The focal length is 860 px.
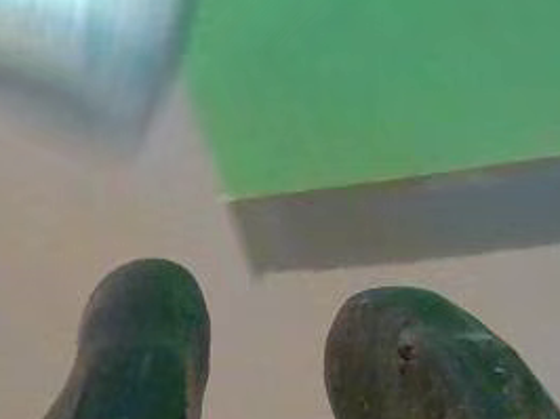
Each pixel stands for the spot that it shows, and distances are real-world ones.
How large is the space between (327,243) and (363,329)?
28.7cm

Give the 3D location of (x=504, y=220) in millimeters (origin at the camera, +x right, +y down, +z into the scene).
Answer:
(92, 5, 361)

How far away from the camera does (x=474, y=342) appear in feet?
0.253

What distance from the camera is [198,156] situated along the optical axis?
1.185 ft

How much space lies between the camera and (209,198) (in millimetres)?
374

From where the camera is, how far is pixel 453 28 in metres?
0.306

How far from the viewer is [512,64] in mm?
311

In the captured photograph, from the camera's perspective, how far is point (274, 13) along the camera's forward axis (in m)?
0.312

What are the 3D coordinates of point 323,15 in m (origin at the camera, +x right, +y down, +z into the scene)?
(0.015, -0.068, 0.310)

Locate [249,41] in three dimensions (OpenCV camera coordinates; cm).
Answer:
(-1.2, -6.1, 31.9)

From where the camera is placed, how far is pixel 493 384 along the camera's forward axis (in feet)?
0.232

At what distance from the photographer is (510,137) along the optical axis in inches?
12.90

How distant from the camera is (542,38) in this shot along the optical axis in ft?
0.997
